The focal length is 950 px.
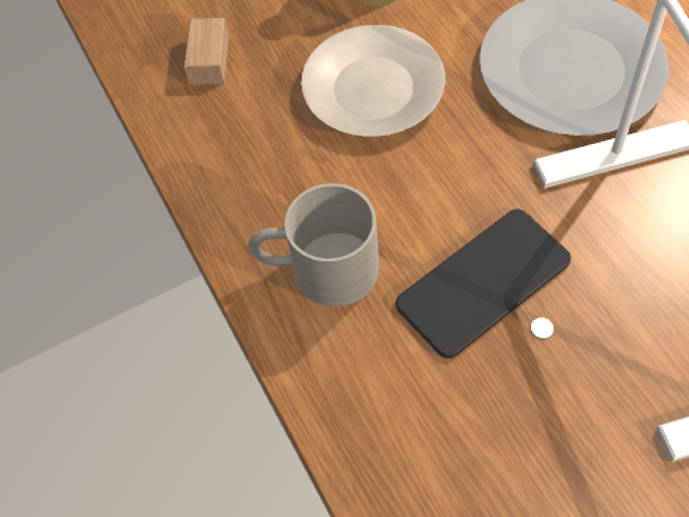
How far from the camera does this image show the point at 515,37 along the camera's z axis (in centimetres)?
100.8

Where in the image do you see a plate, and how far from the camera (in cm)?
(570, 63), 99.4 cm

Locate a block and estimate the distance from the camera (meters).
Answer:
(206, 51), 0.997 meters

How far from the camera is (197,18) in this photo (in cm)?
102.0

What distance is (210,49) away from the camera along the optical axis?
99.8 centimetres

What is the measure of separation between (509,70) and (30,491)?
3.366 feet

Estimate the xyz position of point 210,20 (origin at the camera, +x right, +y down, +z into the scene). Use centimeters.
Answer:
(-14.4, -25.6, 101.8)

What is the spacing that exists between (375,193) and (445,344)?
0.582ft

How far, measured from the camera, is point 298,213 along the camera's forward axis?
848mm

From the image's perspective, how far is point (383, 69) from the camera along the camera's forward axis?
100.5 cm

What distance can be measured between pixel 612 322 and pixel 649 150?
18.8 cm

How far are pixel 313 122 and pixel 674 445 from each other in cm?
46.7

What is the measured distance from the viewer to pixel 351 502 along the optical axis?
2.580 feet

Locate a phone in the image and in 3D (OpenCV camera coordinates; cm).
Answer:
(482, 282), at (12.6, 2.2, 86.9)

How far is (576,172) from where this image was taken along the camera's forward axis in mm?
917

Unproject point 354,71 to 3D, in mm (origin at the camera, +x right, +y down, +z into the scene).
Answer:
(10, -198, 1006)

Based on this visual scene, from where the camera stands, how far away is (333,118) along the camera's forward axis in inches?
37.96
